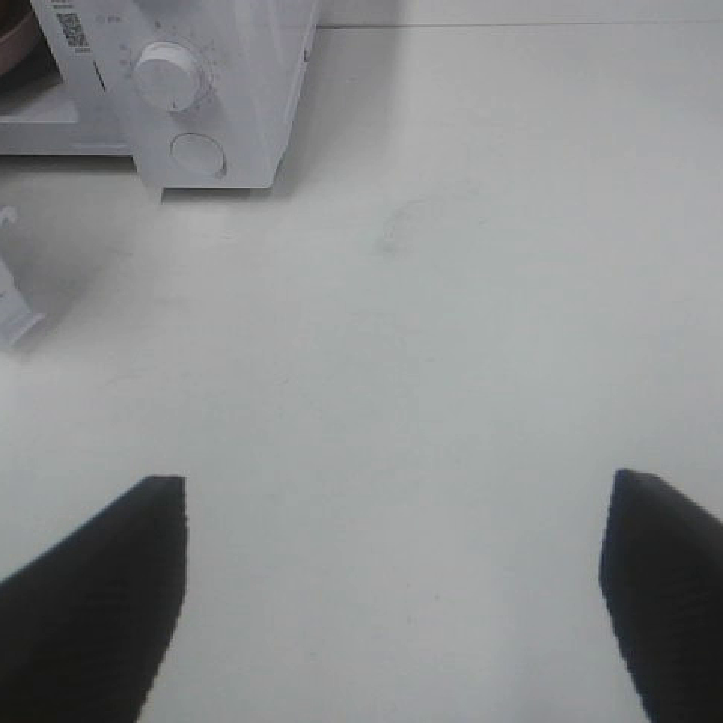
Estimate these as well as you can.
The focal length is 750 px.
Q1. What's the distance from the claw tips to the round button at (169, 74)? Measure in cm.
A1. Estimated at 38.1cm.

